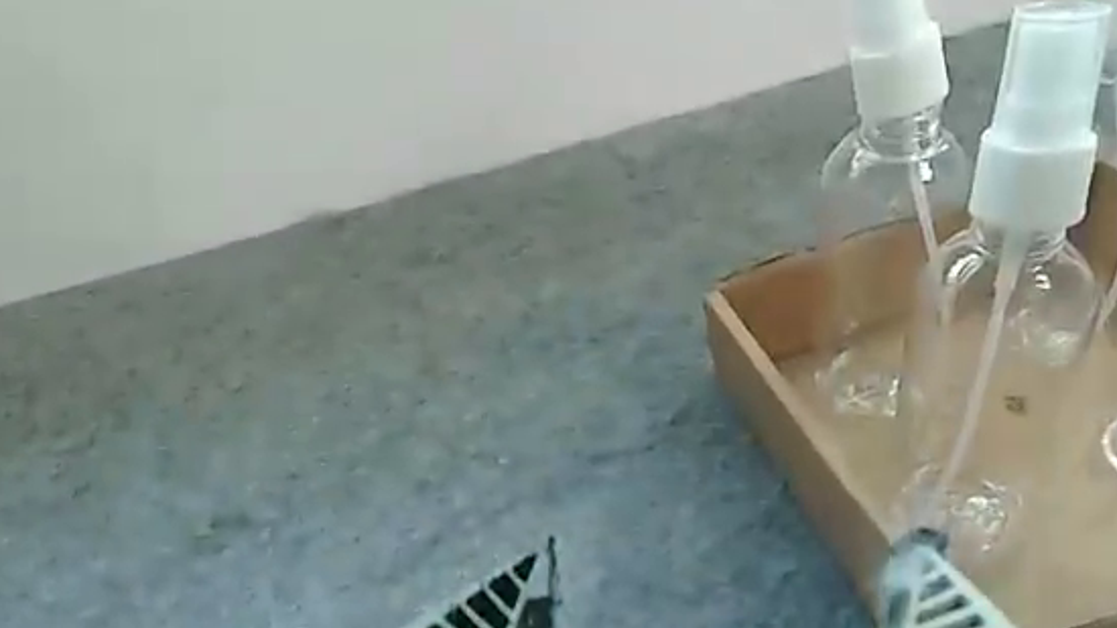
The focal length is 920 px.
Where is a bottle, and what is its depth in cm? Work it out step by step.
Location: (1002, 326)
Opposite edges: (939, 254), (1098, 304)
Span in the image = sqrt((1098 - 939)^2 + (304 - 254)^2) = 167 px
Real span: about 3.8 cm
Distance = focal length * real span / span in the image = 920 * 3.8 / 167 = 20.9 cm
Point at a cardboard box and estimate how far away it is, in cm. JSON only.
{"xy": [1115, 584], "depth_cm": 25.2}
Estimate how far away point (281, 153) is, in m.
0.443
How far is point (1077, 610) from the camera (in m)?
0.249
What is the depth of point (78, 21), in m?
0.388
